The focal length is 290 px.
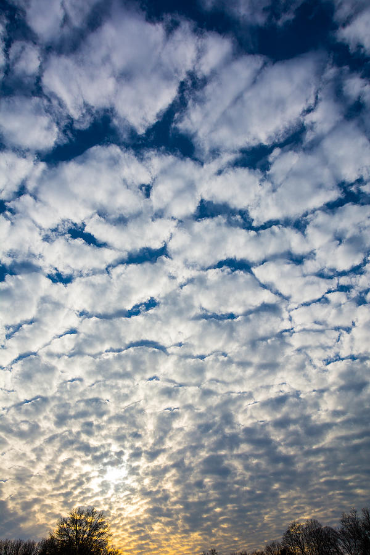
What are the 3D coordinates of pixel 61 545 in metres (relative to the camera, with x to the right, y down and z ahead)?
(-22.57, 49.15, 52.69)

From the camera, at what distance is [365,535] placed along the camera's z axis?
222ft

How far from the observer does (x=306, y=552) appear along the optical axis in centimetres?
7719

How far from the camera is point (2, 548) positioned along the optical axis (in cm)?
7231

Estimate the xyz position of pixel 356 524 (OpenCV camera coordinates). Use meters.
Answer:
(42.90, 61.91, 72.00)

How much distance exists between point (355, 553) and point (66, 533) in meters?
65.7

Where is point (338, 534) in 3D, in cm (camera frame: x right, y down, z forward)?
(4045, 6779, 7581)

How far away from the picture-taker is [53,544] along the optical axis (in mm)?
66688

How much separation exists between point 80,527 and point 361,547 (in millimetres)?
63543

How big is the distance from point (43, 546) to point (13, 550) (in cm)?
732

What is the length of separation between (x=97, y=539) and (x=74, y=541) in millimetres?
4209

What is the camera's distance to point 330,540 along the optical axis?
248 ft

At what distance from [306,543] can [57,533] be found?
67.4 meters

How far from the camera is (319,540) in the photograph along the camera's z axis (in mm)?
76875

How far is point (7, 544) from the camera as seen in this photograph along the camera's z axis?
73.3 meters

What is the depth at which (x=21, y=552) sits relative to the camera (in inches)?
2840

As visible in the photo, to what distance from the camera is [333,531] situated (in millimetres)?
79625
